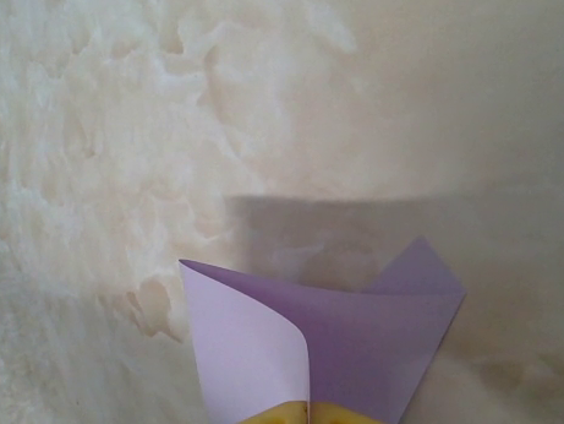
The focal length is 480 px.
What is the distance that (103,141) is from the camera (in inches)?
8.44

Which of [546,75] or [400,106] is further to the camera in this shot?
[400,106]

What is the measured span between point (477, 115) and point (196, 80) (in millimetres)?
94

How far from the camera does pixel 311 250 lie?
131 mm

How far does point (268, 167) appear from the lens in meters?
0.14

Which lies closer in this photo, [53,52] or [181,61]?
[181,61]

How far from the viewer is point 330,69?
11.6 cm

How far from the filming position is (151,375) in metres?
0.22

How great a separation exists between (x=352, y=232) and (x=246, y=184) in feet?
0.14

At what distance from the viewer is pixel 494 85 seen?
0.09m

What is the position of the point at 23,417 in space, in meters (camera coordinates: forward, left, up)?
(0.450, 0.245, -0.194)

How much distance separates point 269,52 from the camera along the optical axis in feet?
0.43

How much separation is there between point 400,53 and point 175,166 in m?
0.10

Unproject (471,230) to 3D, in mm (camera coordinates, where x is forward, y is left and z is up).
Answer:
(96, -39, -4)

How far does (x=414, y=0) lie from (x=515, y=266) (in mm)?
56

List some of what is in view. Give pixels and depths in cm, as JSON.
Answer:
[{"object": "purple paper", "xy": [367, 341], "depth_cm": 11.2}]

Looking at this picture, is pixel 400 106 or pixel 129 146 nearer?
pixel 400 106

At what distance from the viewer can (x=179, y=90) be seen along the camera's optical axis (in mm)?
165
